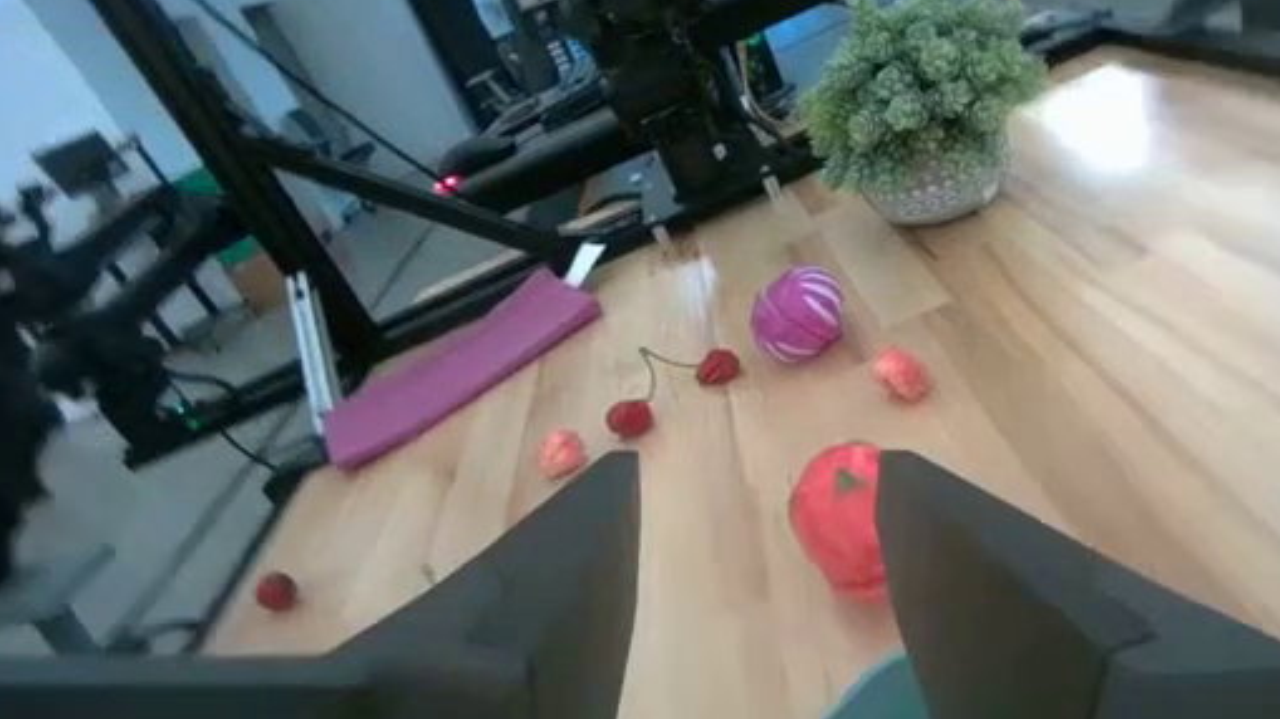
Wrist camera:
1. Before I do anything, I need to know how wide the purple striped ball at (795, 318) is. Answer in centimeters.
About 4.9 centimeters.
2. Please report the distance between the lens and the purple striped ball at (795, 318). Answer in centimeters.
About 44.3 centimeters.
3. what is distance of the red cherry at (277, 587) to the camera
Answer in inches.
About 18.1 inches.
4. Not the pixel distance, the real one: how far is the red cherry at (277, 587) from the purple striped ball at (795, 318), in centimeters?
About 32.8 centimeters.
